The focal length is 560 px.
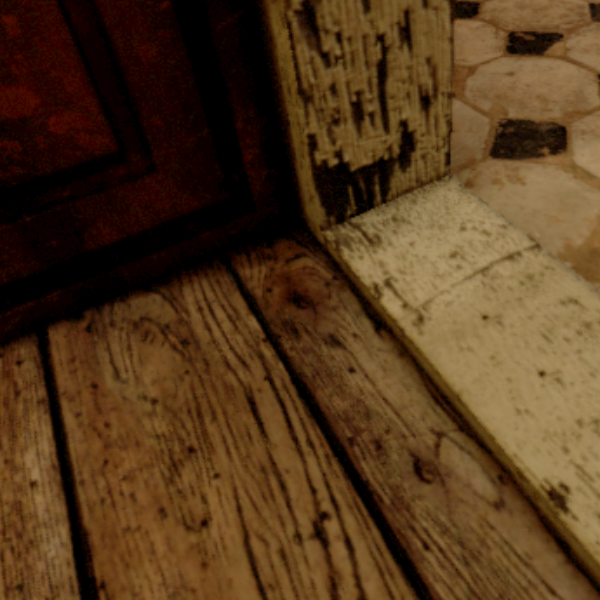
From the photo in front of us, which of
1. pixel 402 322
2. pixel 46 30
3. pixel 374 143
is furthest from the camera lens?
pixel 374 143

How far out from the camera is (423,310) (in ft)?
2.15

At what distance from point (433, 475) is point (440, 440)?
0.04 m

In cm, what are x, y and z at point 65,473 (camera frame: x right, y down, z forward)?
(-23, 17, 64)

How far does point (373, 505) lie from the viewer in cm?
56

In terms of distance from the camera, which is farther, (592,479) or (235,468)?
(235,468)

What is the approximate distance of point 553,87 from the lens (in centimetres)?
99

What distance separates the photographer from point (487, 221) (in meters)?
0.73

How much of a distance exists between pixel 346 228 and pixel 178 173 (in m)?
0.23

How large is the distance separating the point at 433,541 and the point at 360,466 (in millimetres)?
95

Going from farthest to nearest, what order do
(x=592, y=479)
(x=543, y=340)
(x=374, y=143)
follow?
(x=374, y=143)
(x=543, y=340)
(x=592, y=479)

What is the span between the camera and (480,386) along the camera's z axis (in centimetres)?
58

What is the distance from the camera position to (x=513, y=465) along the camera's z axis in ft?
1.73

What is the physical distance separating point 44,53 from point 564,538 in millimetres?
666

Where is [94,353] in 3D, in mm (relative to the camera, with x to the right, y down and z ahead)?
(-243, 57, 734)

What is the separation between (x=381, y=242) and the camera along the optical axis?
29.1 inches

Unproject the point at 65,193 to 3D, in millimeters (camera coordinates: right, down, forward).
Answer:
(-267, -128, 668)

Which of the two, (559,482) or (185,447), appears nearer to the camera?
(559,482)

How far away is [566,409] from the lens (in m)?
0.55

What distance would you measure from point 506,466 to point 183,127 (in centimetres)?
52

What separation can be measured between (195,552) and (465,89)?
2.94 feet

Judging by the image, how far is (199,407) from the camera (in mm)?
658

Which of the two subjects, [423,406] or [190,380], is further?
[190,380]
